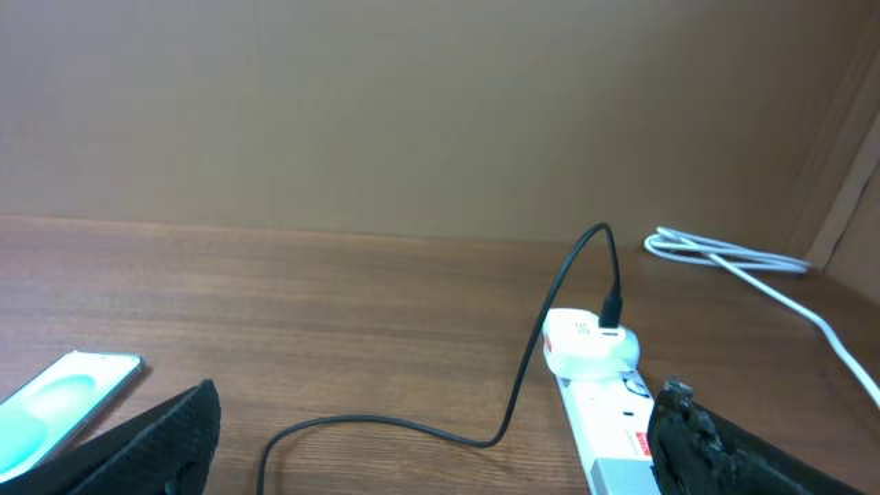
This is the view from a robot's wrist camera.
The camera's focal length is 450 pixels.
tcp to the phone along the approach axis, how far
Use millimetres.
Approximately 165 mm.
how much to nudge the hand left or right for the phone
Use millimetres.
Looks like 273 mm left.
